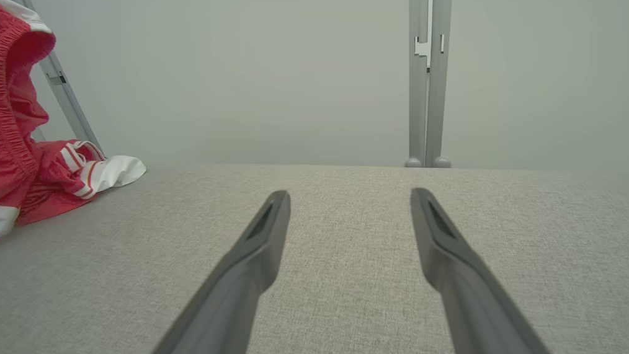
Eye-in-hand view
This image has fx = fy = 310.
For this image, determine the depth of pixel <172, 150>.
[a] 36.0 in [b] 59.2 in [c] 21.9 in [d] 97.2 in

[a]

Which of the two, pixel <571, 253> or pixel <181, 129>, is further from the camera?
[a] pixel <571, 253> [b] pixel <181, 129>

[b]

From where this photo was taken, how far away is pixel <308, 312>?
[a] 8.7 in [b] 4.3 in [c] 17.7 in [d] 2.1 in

[a]

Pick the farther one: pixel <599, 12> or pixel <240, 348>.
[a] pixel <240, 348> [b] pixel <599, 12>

[b]

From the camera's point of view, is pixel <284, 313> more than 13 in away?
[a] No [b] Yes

[a]

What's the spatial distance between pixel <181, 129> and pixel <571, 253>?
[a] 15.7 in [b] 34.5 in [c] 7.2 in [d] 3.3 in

[b]

